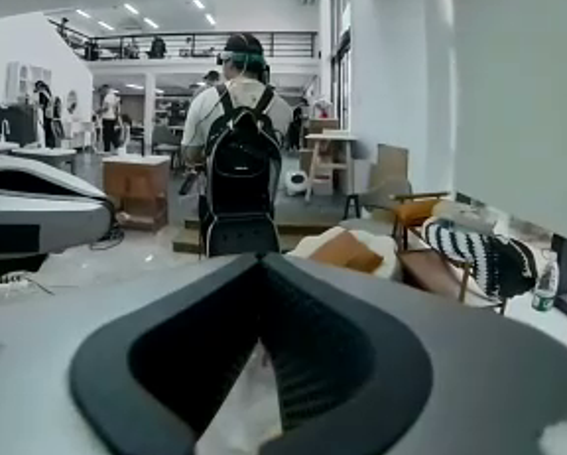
Input: Out of the spot at pixel column 103, row 73 and the spot at pixel column 501, row 188, which one is the farther away? Use a full sentence.
Output: As for the spot at pixel column 103, row 73 and the spot at pixel column 501, row 188, the farther away is the spot at pixel column 103, row 73.
Input: Report the depth value at the spot at pixel column 388, row 2. Answer in m. Use a full sentence.
Output: The picture puts the spot at pixel column 388, row 2 at a depth of 2.22 meters.
Input: i need the depth for the spot at pixel column 451, row 18
Answer in m. Use a full sentence.
Output: In this image, the depth of the spot at pixel column 451, row 18 is roughly 1.63 meters.
